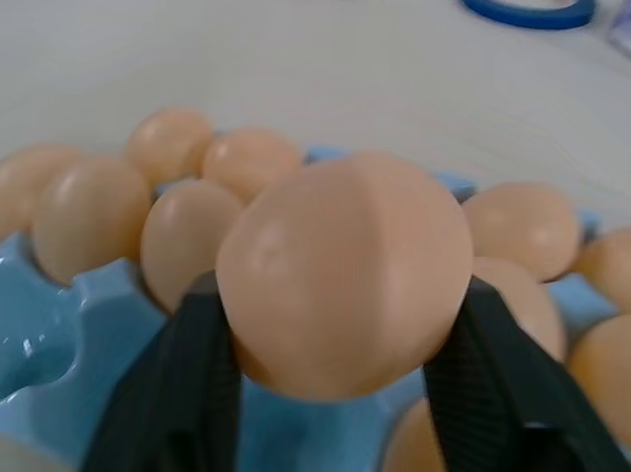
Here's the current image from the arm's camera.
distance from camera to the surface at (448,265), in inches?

About 2.9 inches.

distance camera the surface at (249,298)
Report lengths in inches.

It's about 2.8 inches away.

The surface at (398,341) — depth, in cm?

Looks like 6.9 centimeters.

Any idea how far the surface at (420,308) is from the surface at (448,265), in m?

Around 0.009 meters.

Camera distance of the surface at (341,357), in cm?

Depth: 6.8 centimeters.

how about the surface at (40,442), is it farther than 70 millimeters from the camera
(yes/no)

Yes.

